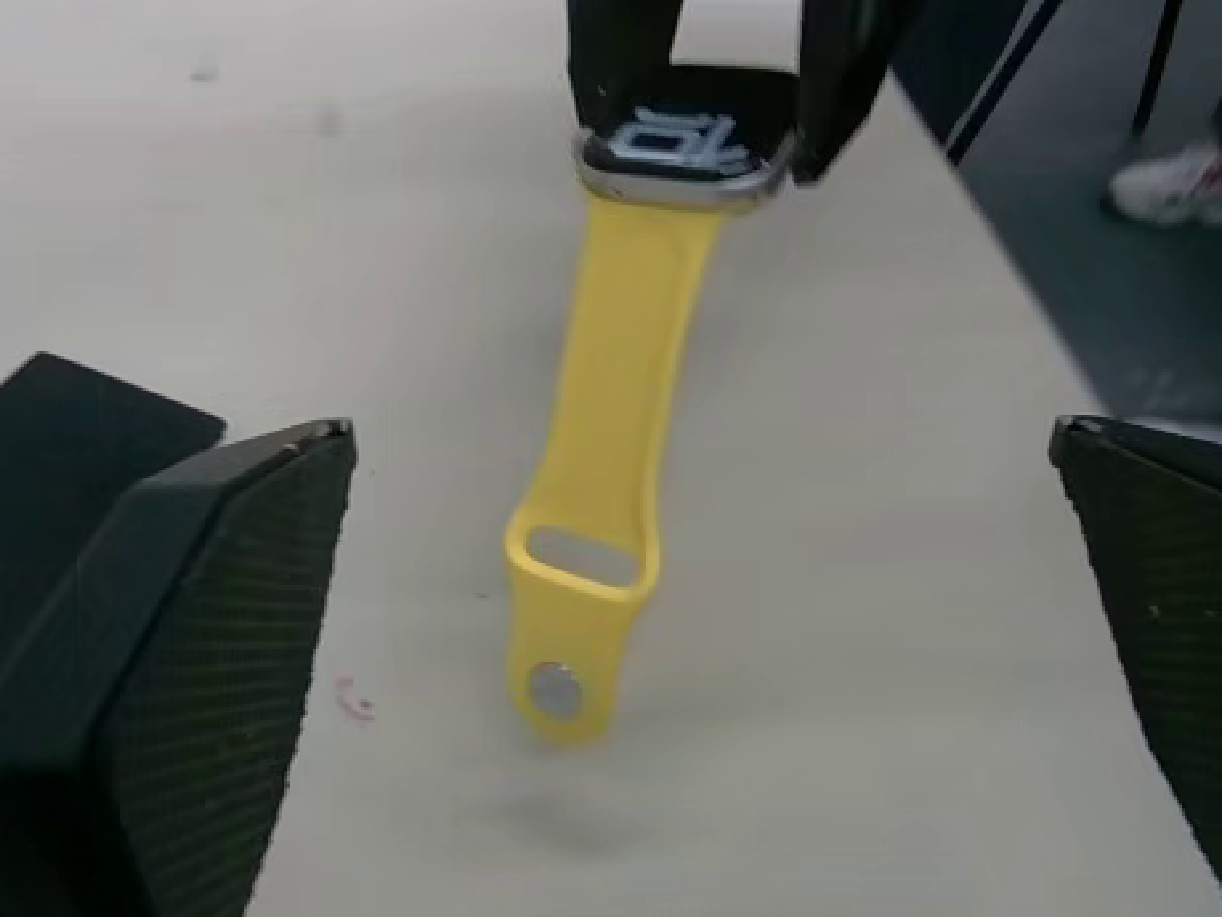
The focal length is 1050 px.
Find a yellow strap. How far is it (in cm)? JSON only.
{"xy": [644, 251], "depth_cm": 18.0}
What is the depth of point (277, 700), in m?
0.080
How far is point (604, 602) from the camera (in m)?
0.188
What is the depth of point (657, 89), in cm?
19.4
